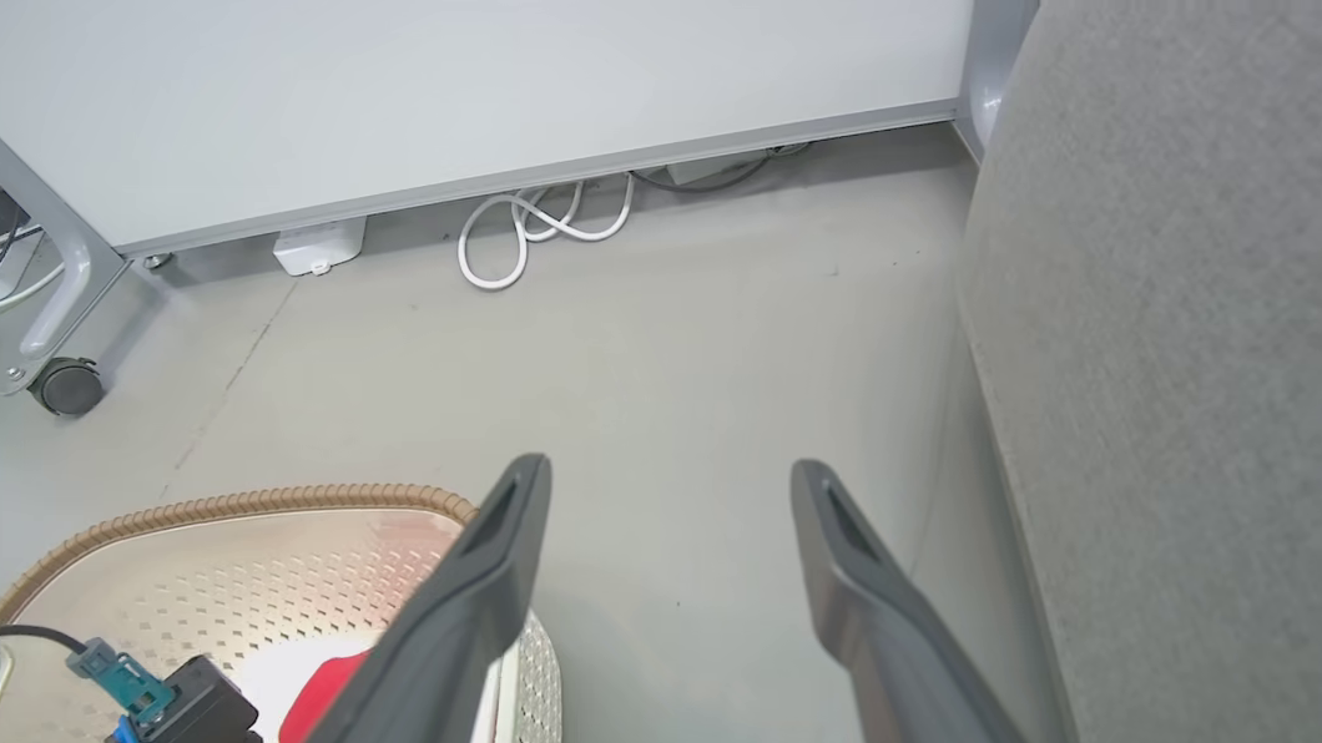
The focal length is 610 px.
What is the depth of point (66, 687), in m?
0.32
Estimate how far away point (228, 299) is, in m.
0.71
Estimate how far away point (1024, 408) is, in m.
0.26
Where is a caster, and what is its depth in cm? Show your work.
Position in the image: (66, 383)
Edges: (47, 409), (91, 361)
Size in pixels = √((91 − 47)² + (409 − 361)²) = 65 px
Real size ≈ 6.5 cm
Distance = focal length × real size ÷ size in pixels = 610 × 6.5 ÷ 65 = 61.0 cm
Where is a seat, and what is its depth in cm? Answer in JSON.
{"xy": [1254, 438], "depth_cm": 13.2}
